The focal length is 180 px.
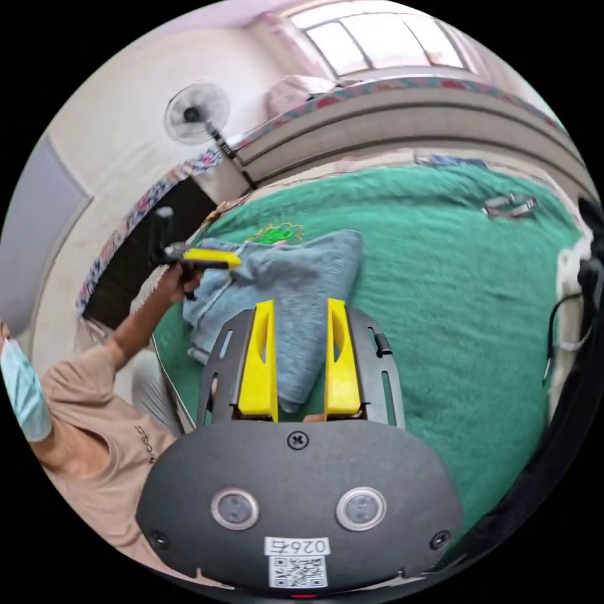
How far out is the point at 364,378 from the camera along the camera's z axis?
0.226ft

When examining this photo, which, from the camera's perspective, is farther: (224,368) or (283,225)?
(283,225)

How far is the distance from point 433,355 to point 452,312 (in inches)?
2.56

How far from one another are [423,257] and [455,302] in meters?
0.094

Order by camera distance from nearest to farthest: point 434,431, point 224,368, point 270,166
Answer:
point 224,368 < point 434,431 < point 270,166

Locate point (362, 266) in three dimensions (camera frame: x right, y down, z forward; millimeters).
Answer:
(102, -69, 291)

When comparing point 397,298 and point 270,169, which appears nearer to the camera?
point 397,298

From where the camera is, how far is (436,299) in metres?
0.205

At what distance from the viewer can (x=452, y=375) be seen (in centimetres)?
15.5

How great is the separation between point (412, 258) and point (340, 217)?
8.64 inches

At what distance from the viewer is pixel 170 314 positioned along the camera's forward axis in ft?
2.048

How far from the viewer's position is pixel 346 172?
54.8 cm

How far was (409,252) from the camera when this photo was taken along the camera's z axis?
0.259 metres

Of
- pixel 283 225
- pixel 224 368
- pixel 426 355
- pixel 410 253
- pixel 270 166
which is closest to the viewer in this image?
pixel 224 368

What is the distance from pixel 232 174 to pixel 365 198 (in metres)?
1.785

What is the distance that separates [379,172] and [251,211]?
1.841ft

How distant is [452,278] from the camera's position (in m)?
0.205

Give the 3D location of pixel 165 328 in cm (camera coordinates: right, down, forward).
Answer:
(-56.4, 8.7, 59.2)

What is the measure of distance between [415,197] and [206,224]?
128.9 centimetres

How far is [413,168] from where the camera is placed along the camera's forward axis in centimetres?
35.4

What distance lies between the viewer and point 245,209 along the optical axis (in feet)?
2.599

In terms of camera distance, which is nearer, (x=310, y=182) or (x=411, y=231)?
(x=411, y=231)

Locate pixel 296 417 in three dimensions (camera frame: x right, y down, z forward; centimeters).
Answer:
(-1.0, 14.7, 20.8)
